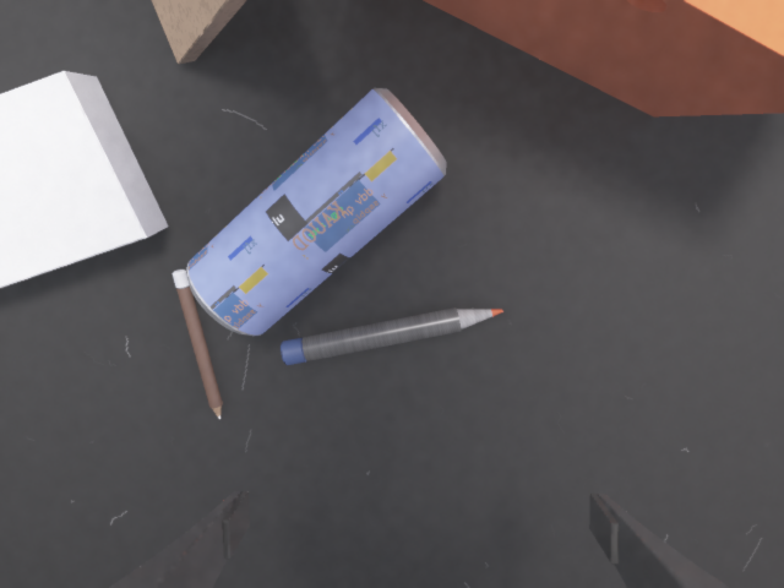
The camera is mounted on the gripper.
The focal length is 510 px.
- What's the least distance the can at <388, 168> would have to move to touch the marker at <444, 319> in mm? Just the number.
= 20
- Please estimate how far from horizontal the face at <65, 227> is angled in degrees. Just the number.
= 0
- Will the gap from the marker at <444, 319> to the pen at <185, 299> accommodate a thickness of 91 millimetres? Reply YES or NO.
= NO.
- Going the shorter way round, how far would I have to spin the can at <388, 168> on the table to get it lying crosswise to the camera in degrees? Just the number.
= 41
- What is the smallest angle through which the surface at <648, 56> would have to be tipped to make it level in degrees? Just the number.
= 90
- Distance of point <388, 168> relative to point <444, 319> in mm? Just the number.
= 102
